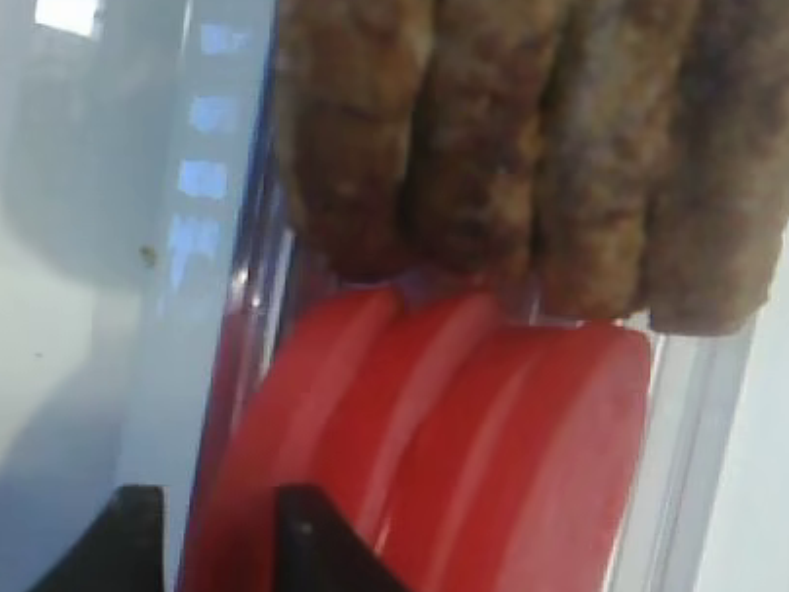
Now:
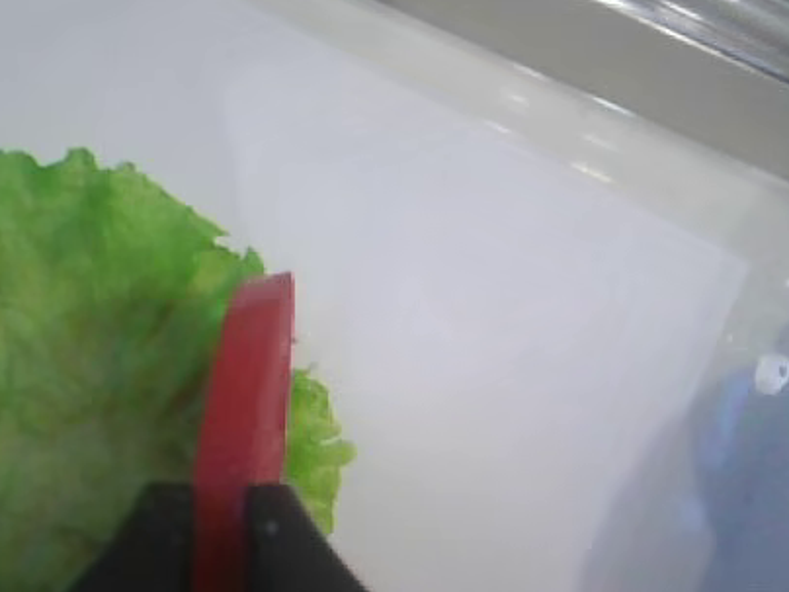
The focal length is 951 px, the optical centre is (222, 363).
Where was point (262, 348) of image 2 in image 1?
moved
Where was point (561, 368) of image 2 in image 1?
out of view
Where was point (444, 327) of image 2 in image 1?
out of view
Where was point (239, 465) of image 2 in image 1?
moved
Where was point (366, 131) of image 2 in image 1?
out of view
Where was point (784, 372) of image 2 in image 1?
out of view
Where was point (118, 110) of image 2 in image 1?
out of view
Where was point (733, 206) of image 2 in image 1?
out of view
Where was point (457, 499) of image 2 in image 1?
out of view
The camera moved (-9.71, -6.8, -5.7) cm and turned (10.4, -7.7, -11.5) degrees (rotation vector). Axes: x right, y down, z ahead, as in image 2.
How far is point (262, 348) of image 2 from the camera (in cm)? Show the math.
Same point in image 1: it moved, so can't triangulate
Estimated depth ≈ 12.6 cm
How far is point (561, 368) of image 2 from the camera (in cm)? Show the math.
Same point in image 1: out of view, so can't triangulate
Estimated depth ≈ 22.4 cm
